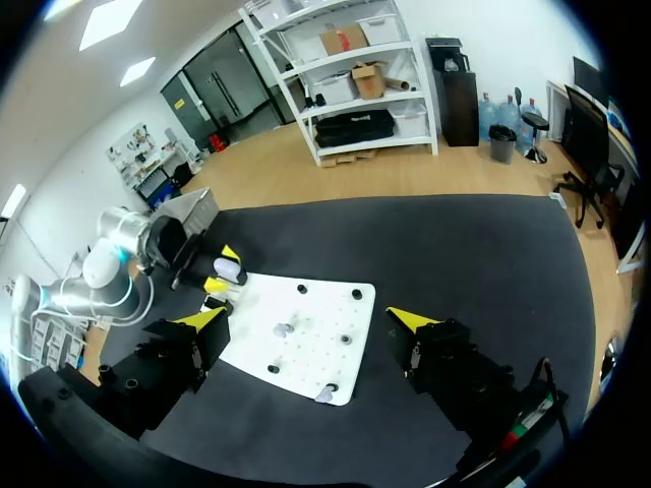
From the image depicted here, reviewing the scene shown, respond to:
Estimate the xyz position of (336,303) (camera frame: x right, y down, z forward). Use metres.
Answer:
(0.030, 0.088, 0.273)

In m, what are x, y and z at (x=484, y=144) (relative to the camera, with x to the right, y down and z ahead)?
(1.599, -0.858, 1.392)

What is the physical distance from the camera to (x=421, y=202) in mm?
336

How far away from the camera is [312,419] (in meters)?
0.183

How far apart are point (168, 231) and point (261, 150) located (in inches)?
119.14

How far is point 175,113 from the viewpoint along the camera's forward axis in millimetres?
3444

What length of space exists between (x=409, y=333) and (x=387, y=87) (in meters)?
1.941

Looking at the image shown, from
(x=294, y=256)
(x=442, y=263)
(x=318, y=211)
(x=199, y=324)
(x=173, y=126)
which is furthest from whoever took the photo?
(x=173, y=126)

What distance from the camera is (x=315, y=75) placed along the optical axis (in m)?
1.669

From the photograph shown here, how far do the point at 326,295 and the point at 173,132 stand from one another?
4.956 meters

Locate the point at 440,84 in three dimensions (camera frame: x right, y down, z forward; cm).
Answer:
(109.3, -130.1, 125.1)

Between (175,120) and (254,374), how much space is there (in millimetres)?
5180

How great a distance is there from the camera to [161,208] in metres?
0.676

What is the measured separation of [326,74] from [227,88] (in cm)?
259.5

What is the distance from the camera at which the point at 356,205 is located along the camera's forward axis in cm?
39.2

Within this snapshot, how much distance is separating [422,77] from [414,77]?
42.2 cm

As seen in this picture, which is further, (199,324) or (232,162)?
(232,162)

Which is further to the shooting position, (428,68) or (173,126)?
(173,126)

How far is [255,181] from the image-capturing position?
2341mm

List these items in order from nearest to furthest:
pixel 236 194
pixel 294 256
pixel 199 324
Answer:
pixel 199 324
pixel 294 256
pixel 236 194

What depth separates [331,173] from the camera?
1.891 m

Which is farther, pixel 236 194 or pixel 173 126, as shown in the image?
pixel 173 126

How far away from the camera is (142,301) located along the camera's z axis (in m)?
0.461
